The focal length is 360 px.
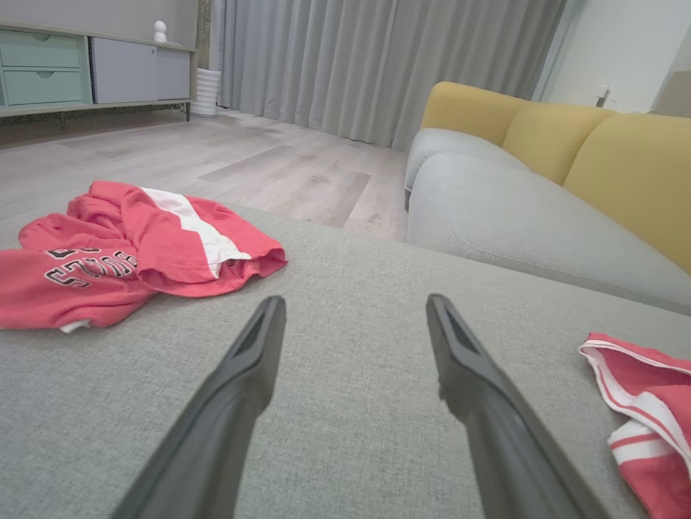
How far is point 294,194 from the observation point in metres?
1.778

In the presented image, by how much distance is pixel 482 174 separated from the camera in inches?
43.60

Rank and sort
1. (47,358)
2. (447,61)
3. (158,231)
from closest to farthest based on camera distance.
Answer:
(47,358), (158,231), (447,61)

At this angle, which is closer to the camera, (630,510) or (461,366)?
(461,366)

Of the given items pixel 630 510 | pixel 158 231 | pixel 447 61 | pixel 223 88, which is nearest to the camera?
pixel 630 510

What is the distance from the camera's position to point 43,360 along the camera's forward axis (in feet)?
0.692

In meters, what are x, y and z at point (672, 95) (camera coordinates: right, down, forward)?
(1.390, -0.698, 1.473)

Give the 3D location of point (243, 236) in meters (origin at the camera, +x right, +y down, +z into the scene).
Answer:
(-0.101, -0.022, 0.365)

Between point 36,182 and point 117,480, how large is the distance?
1603 millimetres

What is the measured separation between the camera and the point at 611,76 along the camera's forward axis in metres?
1.994

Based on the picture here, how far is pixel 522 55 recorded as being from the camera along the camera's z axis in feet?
10.596

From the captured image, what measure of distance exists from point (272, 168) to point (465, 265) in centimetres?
184.1

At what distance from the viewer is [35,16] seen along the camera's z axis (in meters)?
1.807

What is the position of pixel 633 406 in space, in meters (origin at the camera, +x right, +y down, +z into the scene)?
(0.191, 0.098, 0.224)

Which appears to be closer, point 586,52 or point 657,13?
point 657,13

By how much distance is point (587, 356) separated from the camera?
27.6 cm

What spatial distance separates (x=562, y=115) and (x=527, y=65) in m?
1.891

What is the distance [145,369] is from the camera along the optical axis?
0.709ft

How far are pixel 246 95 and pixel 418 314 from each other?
397.3 cm

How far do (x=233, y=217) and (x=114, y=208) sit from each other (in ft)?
0.379

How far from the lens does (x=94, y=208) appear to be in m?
0.350

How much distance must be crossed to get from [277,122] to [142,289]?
3719mm
